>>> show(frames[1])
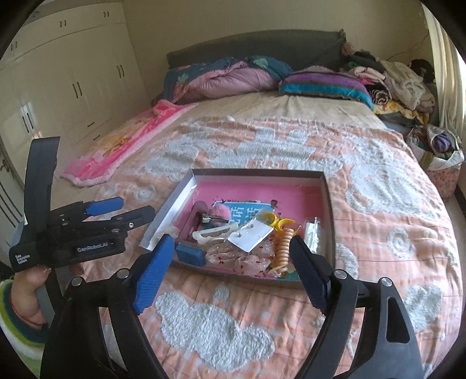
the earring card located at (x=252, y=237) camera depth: 9.9 inches
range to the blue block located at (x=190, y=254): 9.7 inches
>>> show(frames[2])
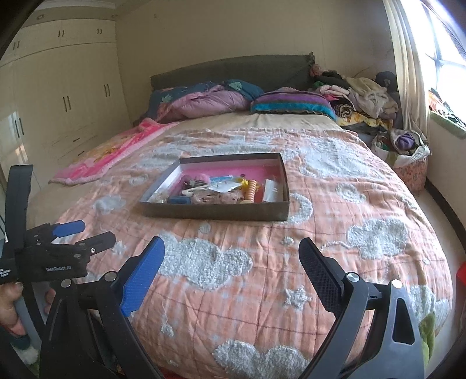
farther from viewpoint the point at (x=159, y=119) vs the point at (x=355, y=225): the point at (x=159, y=119)
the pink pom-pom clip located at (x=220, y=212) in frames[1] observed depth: 11.9 inches
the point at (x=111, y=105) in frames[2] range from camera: 83.5 inches
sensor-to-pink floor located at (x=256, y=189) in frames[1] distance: 14.7 inches
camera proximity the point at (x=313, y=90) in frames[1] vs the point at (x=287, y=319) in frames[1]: the point at (x=287, y=319) in frames[1]
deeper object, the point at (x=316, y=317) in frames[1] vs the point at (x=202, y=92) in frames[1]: the point at (x=202, y=92) in frames[1]
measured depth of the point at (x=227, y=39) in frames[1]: 59.1 inches
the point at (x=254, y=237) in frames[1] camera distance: 9.8 inches
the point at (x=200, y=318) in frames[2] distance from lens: 7.2 inches
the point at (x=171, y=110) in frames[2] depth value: 52.5 inches
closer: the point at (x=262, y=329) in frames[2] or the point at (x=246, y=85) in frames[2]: the point at (x=262, y=329) in frames[2]
